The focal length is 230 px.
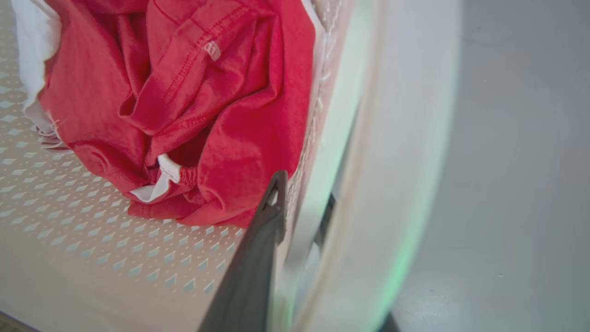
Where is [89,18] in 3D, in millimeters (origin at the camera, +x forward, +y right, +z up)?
(135, -126, 90)

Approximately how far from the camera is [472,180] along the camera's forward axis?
19.4cm

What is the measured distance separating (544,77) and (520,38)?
0.04 meters

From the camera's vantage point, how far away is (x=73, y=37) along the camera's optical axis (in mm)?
150

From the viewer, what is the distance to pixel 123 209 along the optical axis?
0.638 ft

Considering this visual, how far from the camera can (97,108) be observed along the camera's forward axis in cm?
16.6

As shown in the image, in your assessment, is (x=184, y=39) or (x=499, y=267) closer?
(x=184, y=39)

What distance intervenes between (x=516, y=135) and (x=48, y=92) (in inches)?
14.48

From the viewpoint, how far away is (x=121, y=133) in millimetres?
177

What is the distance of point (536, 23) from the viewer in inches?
6.05

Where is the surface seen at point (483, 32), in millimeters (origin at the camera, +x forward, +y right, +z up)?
(163, 142, 98)

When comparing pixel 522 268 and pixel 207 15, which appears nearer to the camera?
pixel 207 15

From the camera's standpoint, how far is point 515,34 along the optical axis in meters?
0.16

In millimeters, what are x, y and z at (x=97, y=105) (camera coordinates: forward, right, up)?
(165, -145, 43)

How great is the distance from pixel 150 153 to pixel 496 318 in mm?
369

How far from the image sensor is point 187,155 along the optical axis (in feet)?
0.58

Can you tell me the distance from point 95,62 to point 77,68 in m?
0.02

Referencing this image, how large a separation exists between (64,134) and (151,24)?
114 millimetres

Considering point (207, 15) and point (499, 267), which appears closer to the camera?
point (207, 15)

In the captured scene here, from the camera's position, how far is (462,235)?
20.7 cm

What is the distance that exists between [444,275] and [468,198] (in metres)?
0.08
